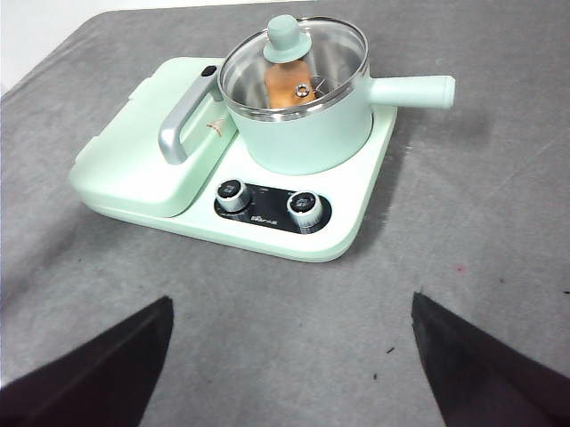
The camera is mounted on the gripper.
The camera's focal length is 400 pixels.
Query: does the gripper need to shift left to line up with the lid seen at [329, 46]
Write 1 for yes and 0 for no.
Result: 0
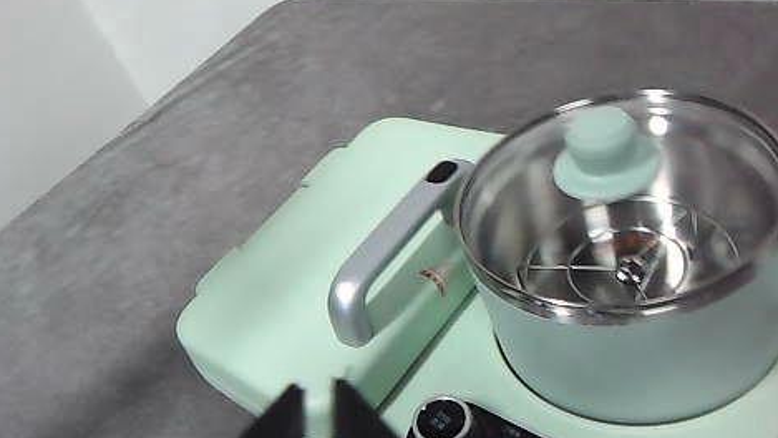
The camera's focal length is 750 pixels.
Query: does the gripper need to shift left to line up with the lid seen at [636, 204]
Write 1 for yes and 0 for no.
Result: 0
